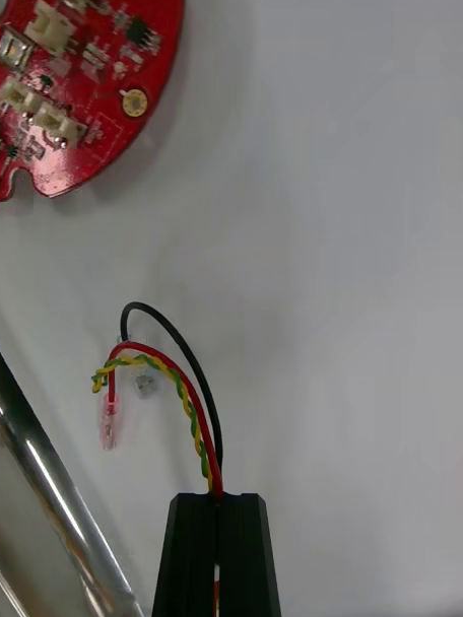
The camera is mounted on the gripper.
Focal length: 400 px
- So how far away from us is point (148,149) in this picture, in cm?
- around 11.1 cm
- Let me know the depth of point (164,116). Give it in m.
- around 0.108 m
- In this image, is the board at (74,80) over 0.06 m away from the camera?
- yep
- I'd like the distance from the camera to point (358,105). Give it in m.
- around 0.105 m
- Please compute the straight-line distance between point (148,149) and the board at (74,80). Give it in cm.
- around 2.4 cm
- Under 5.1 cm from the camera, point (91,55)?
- nope
